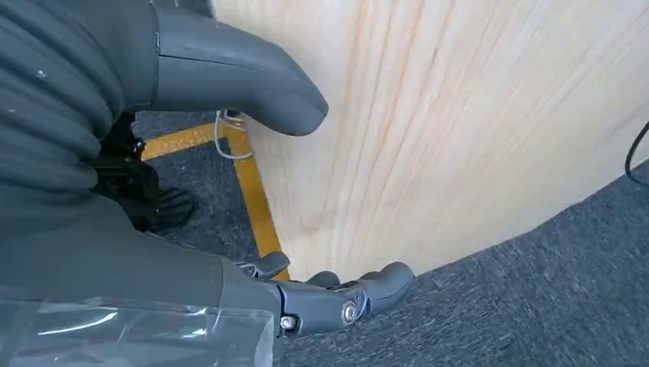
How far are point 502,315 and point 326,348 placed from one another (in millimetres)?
289

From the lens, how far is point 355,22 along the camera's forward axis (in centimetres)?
12.0

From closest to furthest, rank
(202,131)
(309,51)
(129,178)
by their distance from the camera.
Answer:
(309,51), (129,178), (202,131)

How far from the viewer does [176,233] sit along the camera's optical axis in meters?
0.620

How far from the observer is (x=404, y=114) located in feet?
0.577

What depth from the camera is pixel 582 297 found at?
0.543m

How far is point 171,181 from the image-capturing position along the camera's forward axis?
25.92 inches

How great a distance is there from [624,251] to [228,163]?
0.749m

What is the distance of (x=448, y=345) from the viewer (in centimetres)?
51.8

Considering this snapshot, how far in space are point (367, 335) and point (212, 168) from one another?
1.408 feet

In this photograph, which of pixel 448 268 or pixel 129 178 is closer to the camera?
pixel 129 178

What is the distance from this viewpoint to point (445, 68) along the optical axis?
15.6 cm

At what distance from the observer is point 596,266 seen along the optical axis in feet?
1.845

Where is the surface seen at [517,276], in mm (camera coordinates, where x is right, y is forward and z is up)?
(325, 553, -157)

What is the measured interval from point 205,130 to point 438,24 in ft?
2.146

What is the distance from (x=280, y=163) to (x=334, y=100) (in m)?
0.047

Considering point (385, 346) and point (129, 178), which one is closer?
point (129, 178)

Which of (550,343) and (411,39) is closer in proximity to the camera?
(411,39)

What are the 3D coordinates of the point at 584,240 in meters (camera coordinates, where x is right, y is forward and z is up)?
(0.459, 0.578, -0.101)

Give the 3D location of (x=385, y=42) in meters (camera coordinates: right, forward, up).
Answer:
(0.024, 0.132, 0.056)

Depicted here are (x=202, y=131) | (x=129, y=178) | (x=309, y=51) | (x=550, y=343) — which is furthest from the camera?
(x=202, y=131)

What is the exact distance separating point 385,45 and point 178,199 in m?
0.588

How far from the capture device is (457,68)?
159 millimetres
